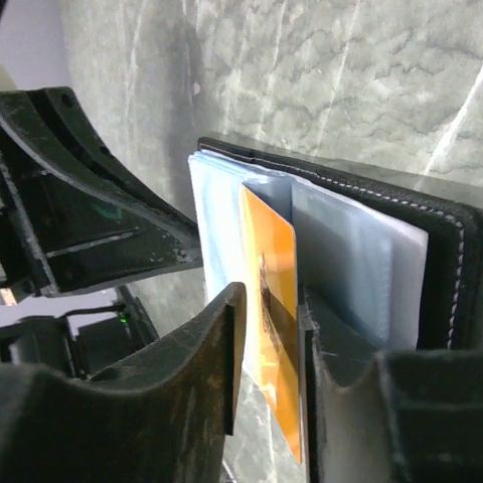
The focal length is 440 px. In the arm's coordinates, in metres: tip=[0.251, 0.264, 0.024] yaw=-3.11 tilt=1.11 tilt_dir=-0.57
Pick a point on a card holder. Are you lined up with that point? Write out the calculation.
Card holder: at (451, 220)
Spot straight below the gripper: (271, 294)
Offset right in the picture ≈ 0.061 m
Offset up in the picture ≈ 0.041 m
Picture right, in the arm's axes = (cos(yaw), sin(yaw)) = (cos(-3.11), sin(-3.11)) = (-1.000, -0.032)
Picture up, in the arm's axes = (-sin(yaw), cos(yaw)) = (0.032, -1.000)
Move = offset right × picture right + offset up × picture up = 0.061 × (-1.000, -0.032) + 0.041 × (0.032, -1.000) = (-0.060, -0.043) m
New position = tip + move = (0.251, 0.264) + (-0.060, -0.043) = (0.191, 0.221) m
Distance to move = √((-0.060)² + (-0.043)²) = 0.074 m
Lined up (within 0.02 m)? 0.074 ≥ 0.02, so no
